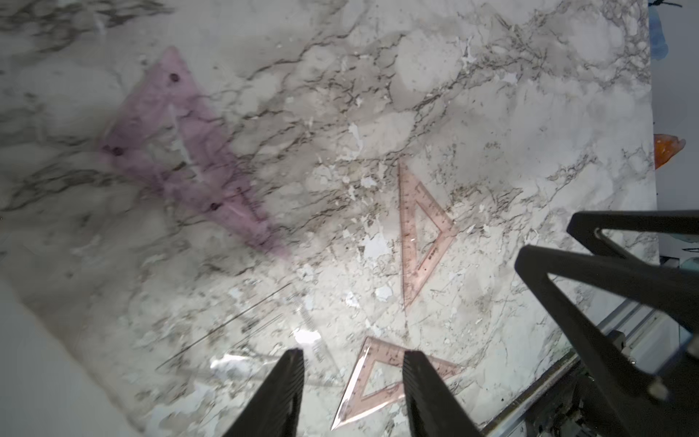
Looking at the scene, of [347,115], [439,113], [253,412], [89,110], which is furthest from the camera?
[439,113]

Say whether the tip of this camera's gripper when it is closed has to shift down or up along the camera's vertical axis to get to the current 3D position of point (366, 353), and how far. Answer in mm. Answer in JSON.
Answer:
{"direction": "down", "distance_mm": 46}

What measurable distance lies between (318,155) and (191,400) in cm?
16.4

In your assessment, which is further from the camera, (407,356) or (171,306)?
(171,306)

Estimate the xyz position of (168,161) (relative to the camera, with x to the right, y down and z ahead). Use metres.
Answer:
(-0.103, -0.032, 0.137)

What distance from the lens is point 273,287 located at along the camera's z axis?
6.44 inches

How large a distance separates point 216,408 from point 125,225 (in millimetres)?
116

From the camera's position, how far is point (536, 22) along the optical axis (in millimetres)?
247

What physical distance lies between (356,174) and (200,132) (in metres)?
0.101

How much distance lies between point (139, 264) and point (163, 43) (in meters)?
0.114

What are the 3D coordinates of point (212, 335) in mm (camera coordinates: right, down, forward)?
(-87, 65, 151)

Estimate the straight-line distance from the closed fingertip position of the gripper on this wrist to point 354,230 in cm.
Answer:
9.9

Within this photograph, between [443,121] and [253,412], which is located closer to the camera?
[253,412]

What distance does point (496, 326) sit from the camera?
0.253 meters

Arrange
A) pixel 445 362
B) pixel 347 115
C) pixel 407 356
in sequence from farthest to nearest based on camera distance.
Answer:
pixel 445 362 > pixel 347 115 > pixel 407 356

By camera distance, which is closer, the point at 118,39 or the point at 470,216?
the point at 118,39

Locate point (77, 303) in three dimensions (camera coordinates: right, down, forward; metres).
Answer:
(-0.142, 0.039, 0.126)

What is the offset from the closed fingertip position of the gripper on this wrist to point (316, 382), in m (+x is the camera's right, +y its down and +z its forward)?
(-0.027, 0.059, 0.084)

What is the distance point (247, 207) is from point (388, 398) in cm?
18.4

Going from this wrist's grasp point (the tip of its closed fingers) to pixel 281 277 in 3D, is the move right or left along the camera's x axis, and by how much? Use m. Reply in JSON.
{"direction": "left", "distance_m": 0.048}

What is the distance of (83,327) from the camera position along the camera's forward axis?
127 mm

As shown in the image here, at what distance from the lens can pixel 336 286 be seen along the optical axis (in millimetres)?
181

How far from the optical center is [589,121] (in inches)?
11.60

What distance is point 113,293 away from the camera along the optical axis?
131 millimetres

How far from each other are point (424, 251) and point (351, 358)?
100mm

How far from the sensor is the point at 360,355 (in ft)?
0.631

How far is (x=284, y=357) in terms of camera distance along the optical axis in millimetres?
86
